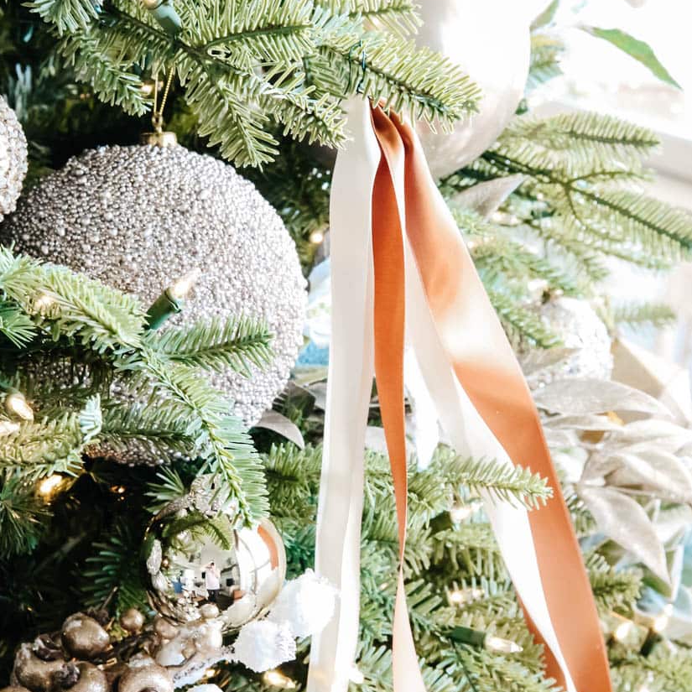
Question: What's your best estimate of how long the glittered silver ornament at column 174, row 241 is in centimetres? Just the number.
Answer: 10.8

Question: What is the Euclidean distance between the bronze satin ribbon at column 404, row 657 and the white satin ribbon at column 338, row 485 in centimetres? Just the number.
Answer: 7.0

